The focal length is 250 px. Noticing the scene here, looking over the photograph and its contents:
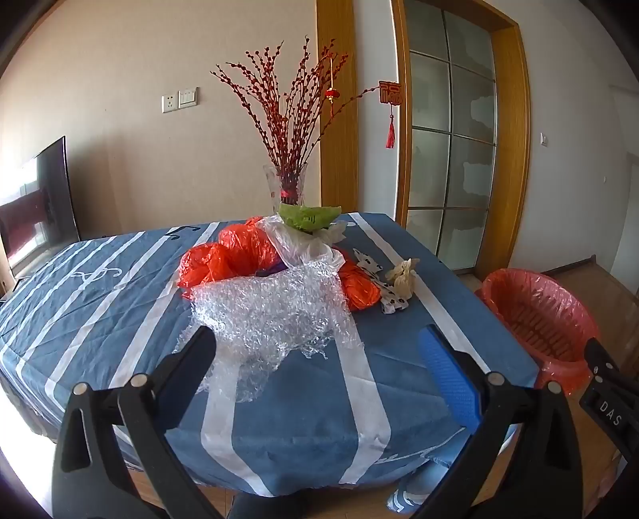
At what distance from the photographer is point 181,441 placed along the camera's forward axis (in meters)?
0.143

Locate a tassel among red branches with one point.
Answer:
(288,119)

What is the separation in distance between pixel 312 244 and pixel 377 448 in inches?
10.70

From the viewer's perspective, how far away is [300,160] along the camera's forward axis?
25.93 inches

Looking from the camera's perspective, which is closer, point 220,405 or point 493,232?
point 220,405

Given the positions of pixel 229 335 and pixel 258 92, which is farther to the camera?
pixel 258 92

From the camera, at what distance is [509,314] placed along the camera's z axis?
412mm

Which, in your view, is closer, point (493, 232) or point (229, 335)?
point (229, 335)

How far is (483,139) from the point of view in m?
1.257

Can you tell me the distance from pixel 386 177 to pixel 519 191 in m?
1.017

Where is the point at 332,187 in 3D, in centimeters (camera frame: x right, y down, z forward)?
(6.0, -31.1, 100.7)

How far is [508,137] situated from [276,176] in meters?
1.595

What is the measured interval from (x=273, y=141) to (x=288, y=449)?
67.2 cm

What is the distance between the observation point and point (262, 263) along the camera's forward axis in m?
0.350

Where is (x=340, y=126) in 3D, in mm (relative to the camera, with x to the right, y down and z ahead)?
(92, -547, 887)

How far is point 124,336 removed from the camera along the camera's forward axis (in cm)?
24.1

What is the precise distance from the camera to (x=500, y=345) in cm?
22.7

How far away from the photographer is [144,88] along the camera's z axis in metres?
0.667
